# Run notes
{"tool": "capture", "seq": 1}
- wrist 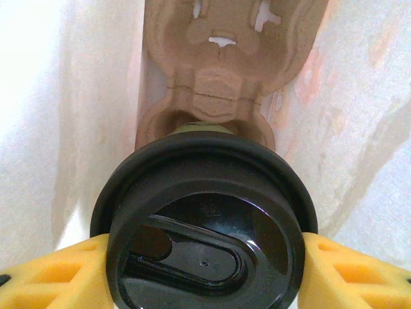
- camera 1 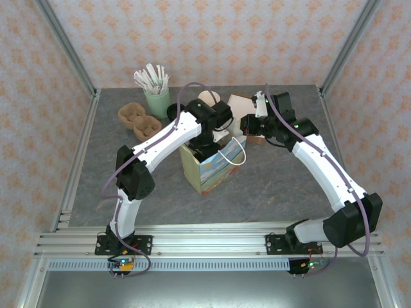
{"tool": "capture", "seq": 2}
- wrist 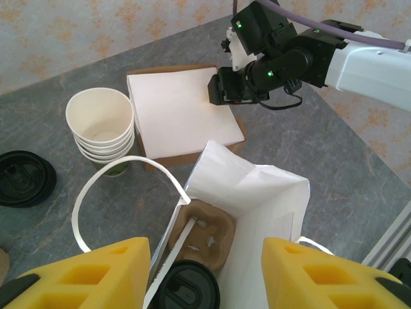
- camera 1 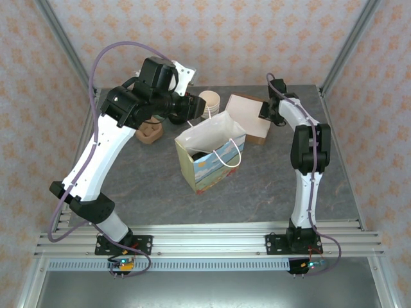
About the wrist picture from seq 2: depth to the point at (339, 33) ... 293 mm
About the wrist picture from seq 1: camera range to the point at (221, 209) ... 77 mm
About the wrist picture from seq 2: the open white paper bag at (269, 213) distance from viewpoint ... 315 mm
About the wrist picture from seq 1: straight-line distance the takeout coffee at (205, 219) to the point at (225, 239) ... 9 mm
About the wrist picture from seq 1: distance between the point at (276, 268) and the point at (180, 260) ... 32 mm
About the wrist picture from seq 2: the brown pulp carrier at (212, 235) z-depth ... 467 mm
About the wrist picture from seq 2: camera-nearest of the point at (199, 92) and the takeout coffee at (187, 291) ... the takeout coffee at (187, 291)
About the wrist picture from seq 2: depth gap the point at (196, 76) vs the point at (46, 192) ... 154 mm
